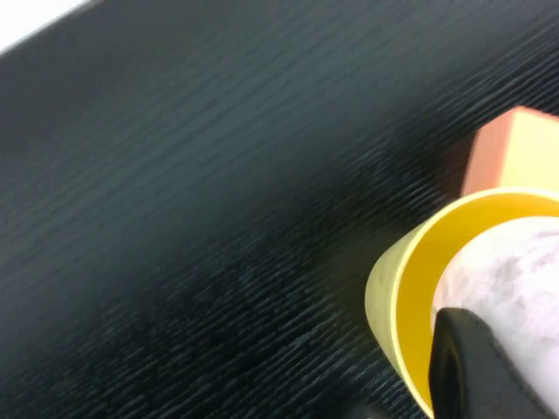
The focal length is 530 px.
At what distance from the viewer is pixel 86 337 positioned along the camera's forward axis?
248mm

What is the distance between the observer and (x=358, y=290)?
254 mm

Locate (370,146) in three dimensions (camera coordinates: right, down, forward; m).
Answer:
(0.045, -0.035, 0.267)

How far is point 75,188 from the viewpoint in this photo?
263mm

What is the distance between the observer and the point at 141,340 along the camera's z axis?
24.7cm

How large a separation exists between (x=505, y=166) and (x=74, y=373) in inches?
8.33

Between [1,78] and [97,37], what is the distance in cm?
5.2

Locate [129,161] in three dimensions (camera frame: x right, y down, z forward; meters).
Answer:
(-0.075, -0.026, 0.265)

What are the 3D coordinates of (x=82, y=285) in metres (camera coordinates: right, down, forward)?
(-0.094, 0.033, 0.254)

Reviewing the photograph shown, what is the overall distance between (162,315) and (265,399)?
2.42 inches

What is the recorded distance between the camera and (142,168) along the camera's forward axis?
264 mm

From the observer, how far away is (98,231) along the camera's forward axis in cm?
25.9

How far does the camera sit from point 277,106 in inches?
10.67

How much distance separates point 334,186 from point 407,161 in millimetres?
38

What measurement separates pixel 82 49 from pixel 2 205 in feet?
0.288

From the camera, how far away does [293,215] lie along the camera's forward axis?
0.853 feet

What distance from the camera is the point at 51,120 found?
0.877 feet

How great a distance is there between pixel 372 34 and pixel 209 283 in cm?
15.3
